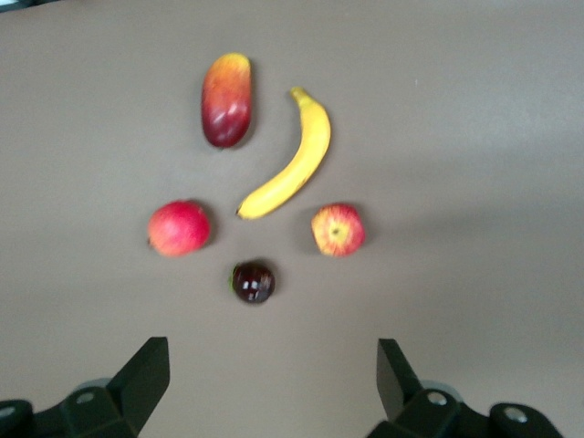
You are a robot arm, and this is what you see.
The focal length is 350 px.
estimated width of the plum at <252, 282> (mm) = 57
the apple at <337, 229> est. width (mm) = 63
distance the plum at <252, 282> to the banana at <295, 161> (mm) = 169
